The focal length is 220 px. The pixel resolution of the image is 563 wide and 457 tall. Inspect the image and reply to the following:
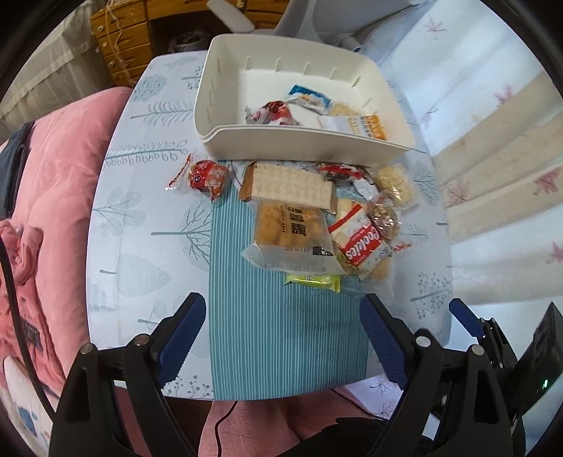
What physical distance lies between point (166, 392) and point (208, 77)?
1.530ft

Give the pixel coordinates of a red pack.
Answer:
(208, 176)

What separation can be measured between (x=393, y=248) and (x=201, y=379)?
0.323 m

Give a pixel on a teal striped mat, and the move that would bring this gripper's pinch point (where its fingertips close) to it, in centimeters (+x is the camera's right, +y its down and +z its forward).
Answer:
[267,323], offset (-1.6, 7.6, 13.3)

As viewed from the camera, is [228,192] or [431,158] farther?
[431,158]

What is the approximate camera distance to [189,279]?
0.838 ft

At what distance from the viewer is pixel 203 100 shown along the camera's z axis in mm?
234

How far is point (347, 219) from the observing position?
27.7cm

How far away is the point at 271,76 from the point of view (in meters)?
0.341

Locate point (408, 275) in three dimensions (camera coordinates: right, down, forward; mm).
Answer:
(217, 63, 318)

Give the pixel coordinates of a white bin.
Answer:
(225,134)

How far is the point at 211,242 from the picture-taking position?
270 mm

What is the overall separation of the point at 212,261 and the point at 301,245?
0.403 feet

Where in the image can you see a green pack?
[313, 280]

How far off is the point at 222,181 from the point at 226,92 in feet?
0.630

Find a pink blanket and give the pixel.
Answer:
[46,197]

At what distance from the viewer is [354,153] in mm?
283

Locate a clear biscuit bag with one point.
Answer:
(290, 232)

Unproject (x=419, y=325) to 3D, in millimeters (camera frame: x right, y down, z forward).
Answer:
(249, 157, 307)

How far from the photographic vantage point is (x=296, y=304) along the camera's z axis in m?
0.275

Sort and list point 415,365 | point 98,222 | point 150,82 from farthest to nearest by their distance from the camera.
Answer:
1. point 150,82
2. point 98,222
3. point 415,365

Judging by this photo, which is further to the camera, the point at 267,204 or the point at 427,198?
the point at 427,198

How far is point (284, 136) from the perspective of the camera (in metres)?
0.239
